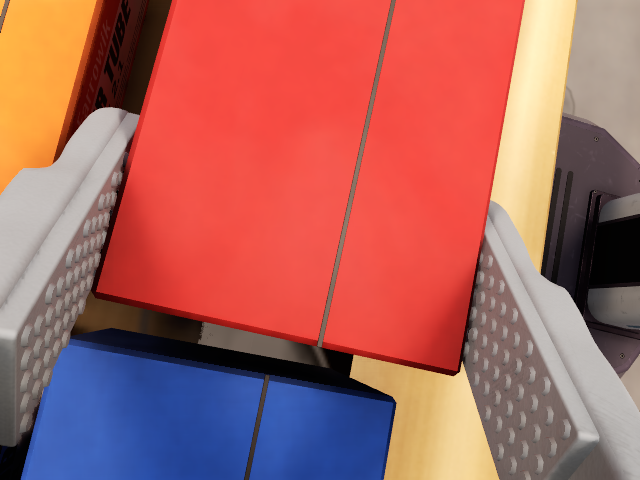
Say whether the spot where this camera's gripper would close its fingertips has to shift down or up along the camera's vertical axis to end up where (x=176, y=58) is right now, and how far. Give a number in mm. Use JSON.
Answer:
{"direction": "up", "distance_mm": 23}

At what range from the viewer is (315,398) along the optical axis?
0.13 m

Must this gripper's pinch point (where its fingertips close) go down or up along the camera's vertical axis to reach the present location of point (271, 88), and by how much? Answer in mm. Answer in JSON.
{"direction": "up", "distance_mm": 17}

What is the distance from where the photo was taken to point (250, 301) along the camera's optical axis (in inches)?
4.48

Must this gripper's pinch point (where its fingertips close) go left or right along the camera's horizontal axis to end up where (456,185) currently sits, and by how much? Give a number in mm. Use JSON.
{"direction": "right", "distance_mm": 33}

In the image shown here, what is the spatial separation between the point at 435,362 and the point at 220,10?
0.08 metres

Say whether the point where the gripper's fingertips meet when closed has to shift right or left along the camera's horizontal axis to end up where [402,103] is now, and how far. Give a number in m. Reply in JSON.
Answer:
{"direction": "right", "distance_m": 0.022}

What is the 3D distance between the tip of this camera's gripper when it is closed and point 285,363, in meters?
0.06

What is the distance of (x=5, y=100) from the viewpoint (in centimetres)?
14.0

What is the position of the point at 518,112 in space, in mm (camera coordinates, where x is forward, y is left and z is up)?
(228, -76, 49)

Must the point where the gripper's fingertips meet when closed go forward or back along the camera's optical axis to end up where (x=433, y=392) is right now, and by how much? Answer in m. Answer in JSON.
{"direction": "forward", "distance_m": 0.064}

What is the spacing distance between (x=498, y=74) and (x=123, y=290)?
9.0cm

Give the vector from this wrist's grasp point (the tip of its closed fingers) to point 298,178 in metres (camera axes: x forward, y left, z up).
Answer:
(-0.027, 0.000, -0.001)

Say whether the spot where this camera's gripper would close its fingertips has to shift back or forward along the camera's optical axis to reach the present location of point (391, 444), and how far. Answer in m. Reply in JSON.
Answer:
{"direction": "forward", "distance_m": 0.059}

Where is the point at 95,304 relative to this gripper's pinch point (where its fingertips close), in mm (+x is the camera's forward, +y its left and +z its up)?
(45, 67, -34)

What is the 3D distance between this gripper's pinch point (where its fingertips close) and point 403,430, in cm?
10.4

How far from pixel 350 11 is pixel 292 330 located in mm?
67

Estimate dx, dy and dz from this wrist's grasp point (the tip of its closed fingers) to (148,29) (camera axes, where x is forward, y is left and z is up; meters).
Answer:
(0.059, 0.054, 0.059)

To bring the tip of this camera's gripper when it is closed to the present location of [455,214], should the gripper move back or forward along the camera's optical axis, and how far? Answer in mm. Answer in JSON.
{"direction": "back", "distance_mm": 21}

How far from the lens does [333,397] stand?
0.434ft
